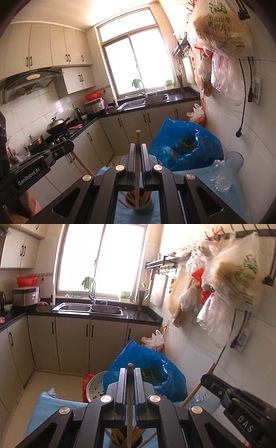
Can you tell how far point (x=47, y=377) is from the camera?
about 126.1 centimetres
Can you tell how far point (x=188, y=310) is from the camera?
about 80.5 centimetres
Can you tell how far point (x=113, y=436) is from the camera?
about 25.7 centimetres
Can you tell how far point (x=102, y=336) is from the camera?
about 130.9 centimetres
Can you tell how far point (x=163, y=413) is from the camera?
about 6.6 centimetres
Can you tell how far point (x=201, y=366) is from the camera?
about 73.2 centimetres
